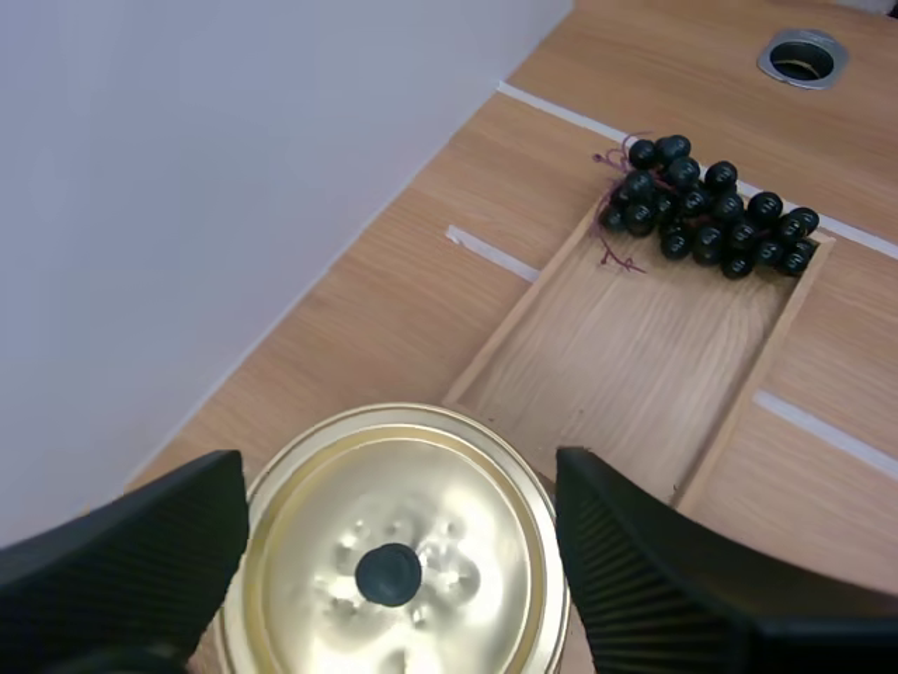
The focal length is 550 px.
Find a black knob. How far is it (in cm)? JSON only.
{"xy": [387, 572], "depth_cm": 21.6}
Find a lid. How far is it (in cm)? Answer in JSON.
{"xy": [403, 548], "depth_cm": 22.2}
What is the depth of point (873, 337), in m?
0.361
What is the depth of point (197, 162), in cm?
29.3
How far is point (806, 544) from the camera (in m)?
0.304
